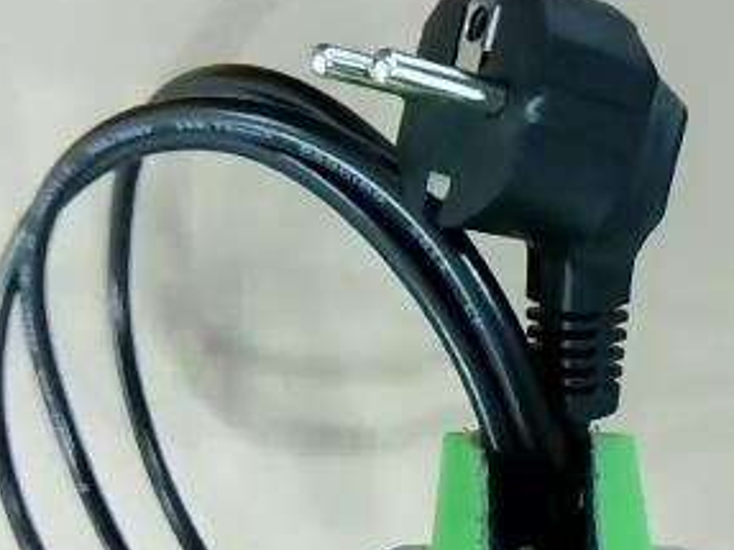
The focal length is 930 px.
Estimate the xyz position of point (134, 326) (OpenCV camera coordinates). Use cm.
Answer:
(-7.0, 1.5, 27.0)

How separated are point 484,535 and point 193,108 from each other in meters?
0.08

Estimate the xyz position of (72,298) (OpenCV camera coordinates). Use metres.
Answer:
(-0.090, 0.007, 0.270)

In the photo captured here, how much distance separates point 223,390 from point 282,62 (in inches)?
3.84

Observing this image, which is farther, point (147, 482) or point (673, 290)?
point (147, 482)

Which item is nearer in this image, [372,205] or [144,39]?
[372,205]

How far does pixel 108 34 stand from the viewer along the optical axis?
0.24m

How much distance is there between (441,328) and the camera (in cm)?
13.9

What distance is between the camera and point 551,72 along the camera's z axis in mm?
114

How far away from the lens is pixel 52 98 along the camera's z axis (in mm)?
253

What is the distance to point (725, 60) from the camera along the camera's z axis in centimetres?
22.1

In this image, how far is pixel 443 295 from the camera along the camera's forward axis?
0.453 ft

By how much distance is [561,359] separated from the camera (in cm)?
13.7

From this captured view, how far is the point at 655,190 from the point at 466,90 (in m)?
0.03

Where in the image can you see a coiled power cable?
(200, 275)

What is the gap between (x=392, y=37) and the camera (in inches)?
9.19

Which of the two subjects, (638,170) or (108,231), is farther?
(108,231)

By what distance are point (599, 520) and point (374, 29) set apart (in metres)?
0.15
